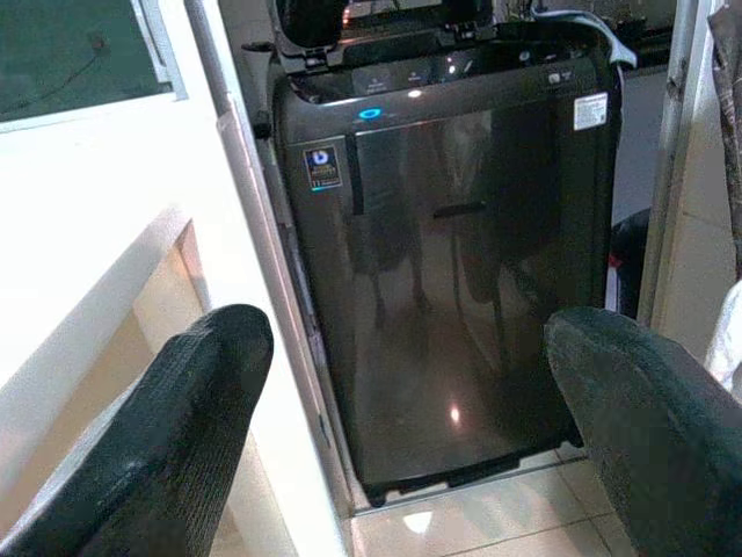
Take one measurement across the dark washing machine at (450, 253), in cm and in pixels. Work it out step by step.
Actual size ≈ 57.4 cm
Edges: (293, 256), (606, 252)
Apparent size = √((606 − 293)² + (256 − 252)²) = 313 px
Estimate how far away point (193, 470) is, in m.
0.066
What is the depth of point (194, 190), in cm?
50.2
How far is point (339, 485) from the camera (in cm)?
89.6
